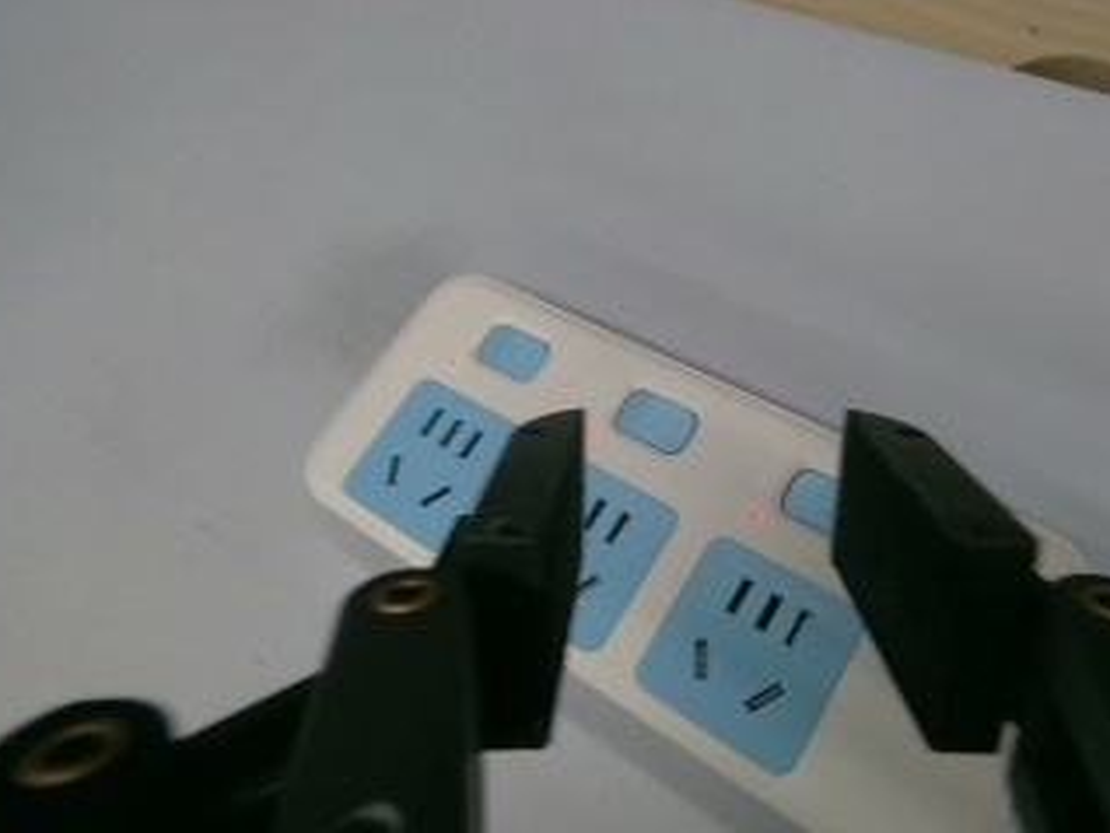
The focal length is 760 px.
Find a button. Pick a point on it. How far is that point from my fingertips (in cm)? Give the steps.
Where the fingertips would meet: pixel (696, 457), depth ≈ 11.2 cm
Button: pixel (656, 421), depth ≈ 17.0 cm
Forward = object depth − fingertip depth = 17.0 − 11.2 = 5.8 cm
Right of the fingertips ≈ -0.4 cm
Down from the fingertips ≈ -0.4 cm
Total distance = √(forward² + right² + down²) = √(5.8² + (-0.4)² + (-0.4)²) = 5.8 cm
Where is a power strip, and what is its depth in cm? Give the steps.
Location: (716, 631)
Opposite edges: (616, 699), (795, 418)
Span in the image = √((795 − 616)² + (699 − 418)²) = 333 px
Actual span ≈ 6.8 cm
Depth = focal length × actual span / span in the image = 760 × 6.8 / 333 = 15.5 cm
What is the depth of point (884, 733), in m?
0.13
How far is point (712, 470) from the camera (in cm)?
16.2
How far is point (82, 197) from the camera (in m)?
0.30
